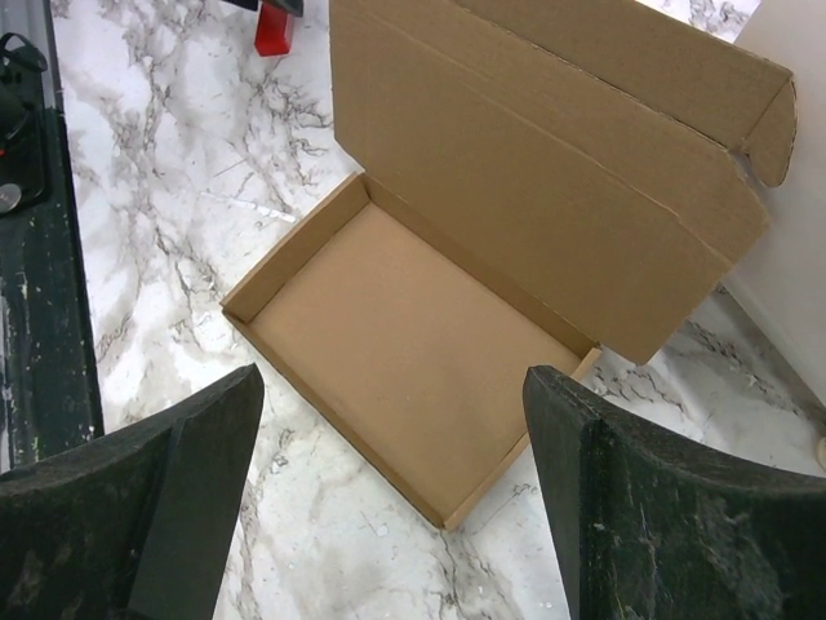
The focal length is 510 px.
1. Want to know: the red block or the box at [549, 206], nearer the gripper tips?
The box
